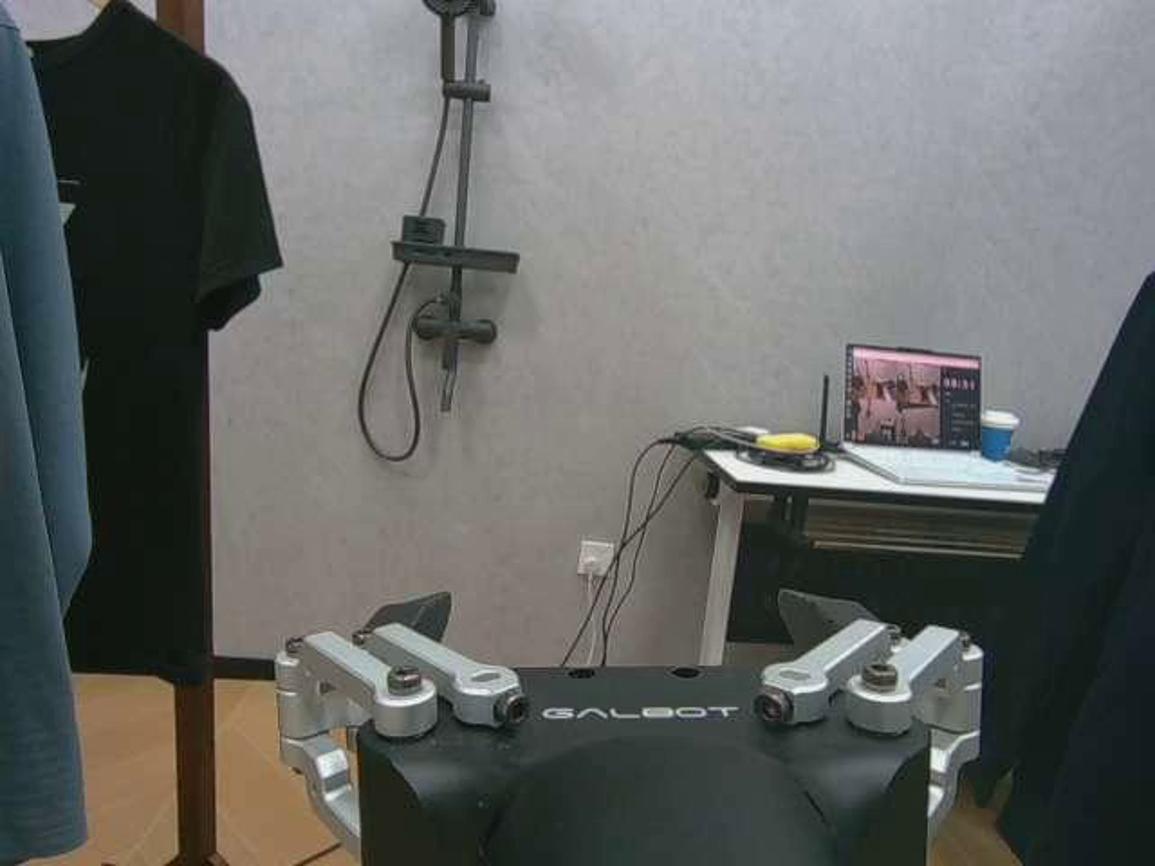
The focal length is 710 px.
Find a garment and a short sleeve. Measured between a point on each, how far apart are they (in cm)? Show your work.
Garment: at (170, 233), depth ≈ 65.0 cm
Short sleeve: at (239, 235), depth ≈ 65.1 cm
Gap in the image plane ≈ 6.3 cm
Depth gap = 65.1 - 65.0 = 0.1 cm
Total distance = sqrt(gap in the image plane^2 + depth gap^2) = sqrt(6.3^2 + 0.1^2) = 6.3 cm
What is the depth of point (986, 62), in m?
1.654
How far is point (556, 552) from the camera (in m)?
1.799
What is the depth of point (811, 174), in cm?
167.3
